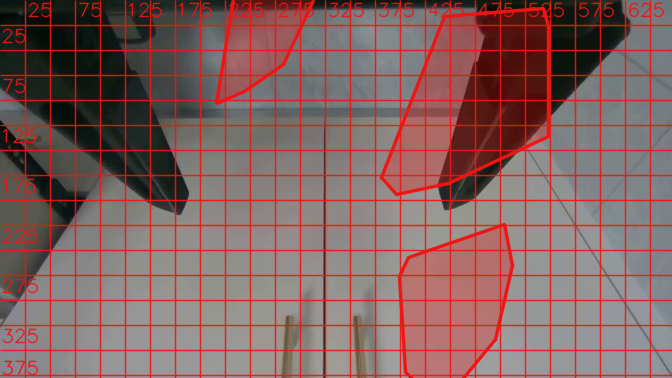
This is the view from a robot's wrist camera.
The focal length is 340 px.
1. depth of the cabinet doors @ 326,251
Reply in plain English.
Roughly 19.5 in.
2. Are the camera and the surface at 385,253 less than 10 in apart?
No.
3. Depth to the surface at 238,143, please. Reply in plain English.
Looks like 26.9 in.
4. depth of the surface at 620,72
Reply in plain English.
Somewhere near 19.1 in.
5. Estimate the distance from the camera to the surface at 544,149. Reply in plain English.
About 26.0 in.
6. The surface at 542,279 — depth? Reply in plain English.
Roughly 18.0 in.
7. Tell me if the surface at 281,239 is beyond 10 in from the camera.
Yes.
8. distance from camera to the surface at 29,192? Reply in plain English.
Close to 19.0 in.
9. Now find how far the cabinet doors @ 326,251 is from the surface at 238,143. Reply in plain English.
About 12.5 in.
